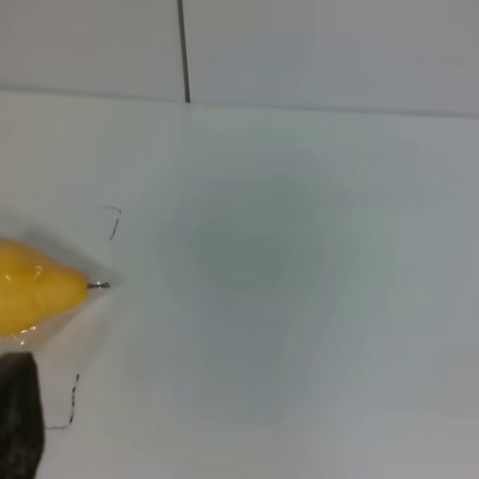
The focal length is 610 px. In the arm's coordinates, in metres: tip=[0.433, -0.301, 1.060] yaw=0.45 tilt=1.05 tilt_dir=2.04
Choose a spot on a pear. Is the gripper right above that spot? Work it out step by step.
Pear: pixel (17, 284)
Where the gripper would land: below the image
Offset right in the image ≈ -0.187 m
Offset up in the image ≈ 0.210 m
Image right, in the arm's axes = (cos(yaw), sin(yaw)) = (cos(0.45), sin(0.45)) = (0.900, 0.435)
Image up, in the arm's axes = (-sin(yaw), cos(yaw)) = (-0.435, 0.900)
Move = offset right · image right + offset up · image up = -0.187 · (0.900, 0.435) + 0.210 · (-0.435, 0.900) = (-0.260, 0.108) m
New position = tip + move = (0.433, -0.301) + (-0.260, 0.108) = (0.173, -0.193) m
Length of the move = √((-0.260)² + 0.108²) = 0.282 m
Lined up (within 0.02 m)? 0.282 ≥ 0.02, so no
